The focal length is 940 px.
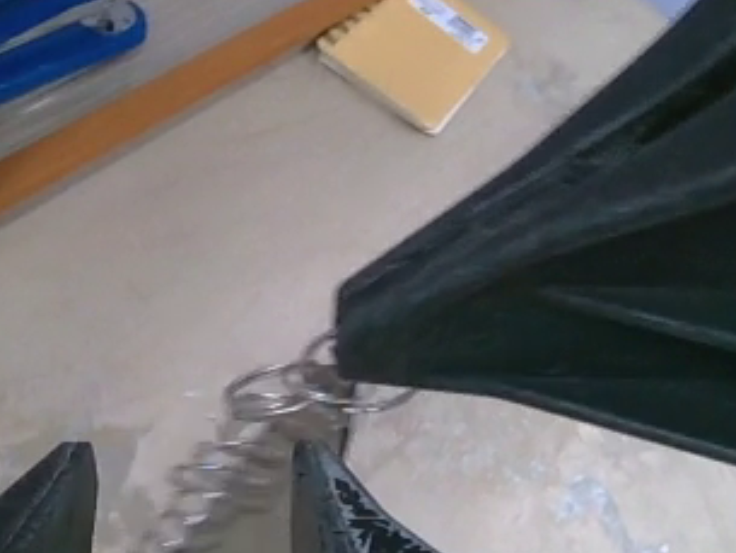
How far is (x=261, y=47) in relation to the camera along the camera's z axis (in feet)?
1.59

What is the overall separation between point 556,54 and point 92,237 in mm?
329

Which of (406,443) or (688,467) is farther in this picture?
(688,467)

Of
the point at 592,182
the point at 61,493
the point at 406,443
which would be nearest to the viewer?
the point at 61,493

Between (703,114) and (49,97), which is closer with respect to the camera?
(703,114)

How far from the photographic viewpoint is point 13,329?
0.37 meters

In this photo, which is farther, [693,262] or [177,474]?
[177,474]

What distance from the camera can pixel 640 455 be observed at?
46.0cm

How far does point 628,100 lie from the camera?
0.14 m

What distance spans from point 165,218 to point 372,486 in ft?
0.50

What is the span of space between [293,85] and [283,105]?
17mm

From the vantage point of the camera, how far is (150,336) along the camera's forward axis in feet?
1.29

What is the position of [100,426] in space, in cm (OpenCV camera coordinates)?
(-10.7, 6.0, 36.3)

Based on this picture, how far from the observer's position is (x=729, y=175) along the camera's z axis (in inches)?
4.97

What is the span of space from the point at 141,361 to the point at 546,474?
18.9cm

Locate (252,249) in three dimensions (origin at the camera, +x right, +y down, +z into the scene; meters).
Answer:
(-0.055, -0.012, 0.437)

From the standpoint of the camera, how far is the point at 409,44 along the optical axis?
1.777ft

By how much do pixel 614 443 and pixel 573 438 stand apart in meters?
0.02

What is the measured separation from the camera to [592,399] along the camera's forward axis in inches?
6.39

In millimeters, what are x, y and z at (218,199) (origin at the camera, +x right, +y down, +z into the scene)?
(-72, -37, 446)

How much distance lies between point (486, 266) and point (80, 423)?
0.852 ft

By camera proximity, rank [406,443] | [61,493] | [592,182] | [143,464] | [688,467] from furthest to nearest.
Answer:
[688,467], [406,443], [143,464], [592,182], [61,493]

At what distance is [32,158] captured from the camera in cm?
39.1
